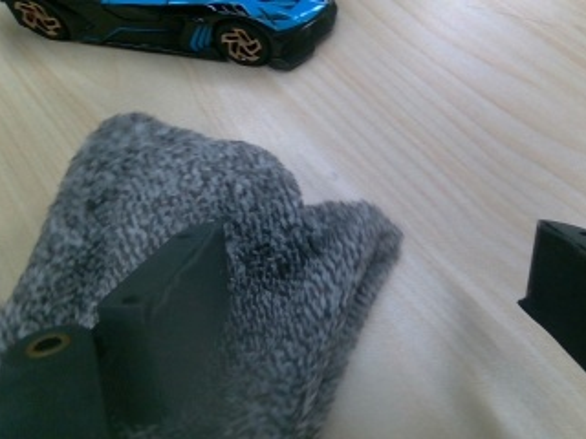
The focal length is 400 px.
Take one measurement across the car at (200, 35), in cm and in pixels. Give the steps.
Physical span ≈ 12.7 cm
Edges: (41, 35), (326, 35)
Span in pixels = 326 - 41 = 285 px
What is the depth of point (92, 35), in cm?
17.2
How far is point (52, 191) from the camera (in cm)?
14.4
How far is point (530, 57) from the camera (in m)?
0.178
